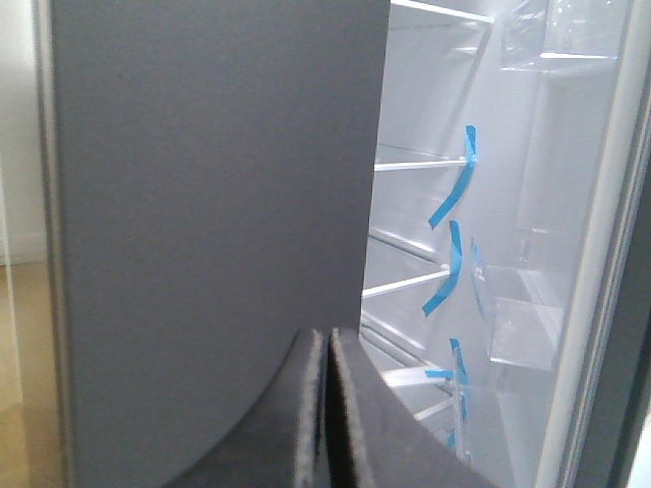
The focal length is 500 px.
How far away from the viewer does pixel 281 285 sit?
0.56 meters

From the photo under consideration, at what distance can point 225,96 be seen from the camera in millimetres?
471

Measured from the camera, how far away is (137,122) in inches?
17.03

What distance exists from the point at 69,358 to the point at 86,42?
271mm

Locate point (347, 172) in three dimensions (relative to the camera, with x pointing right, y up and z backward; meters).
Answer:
(0.024, 0.058, -0.566)

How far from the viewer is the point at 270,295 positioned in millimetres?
558

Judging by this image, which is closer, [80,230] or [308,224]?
[80,230]

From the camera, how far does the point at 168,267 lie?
0.48 m

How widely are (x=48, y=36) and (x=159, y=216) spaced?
6.61 inches

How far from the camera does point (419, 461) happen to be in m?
0.07

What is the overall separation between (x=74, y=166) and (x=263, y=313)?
0.819 feet

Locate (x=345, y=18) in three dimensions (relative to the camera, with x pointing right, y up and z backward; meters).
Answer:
(0.019, 0.208, -0.510)

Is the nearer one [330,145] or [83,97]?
[83,97]

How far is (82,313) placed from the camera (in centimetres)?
44.8

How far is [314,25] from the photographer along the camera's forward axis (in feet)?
1.63

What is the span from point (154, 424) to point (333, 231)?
0.28 m

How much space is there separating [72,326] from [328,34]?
365 millimetres

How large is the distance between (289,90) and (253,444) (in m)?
0.46

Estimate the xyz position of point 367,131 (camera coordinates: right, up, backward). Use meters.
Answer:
(0.047, 0.104, -0.565)

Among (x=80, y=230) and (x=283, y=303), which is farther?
(x=283, y=303)

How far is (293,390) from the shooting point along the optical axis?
3.32 inches
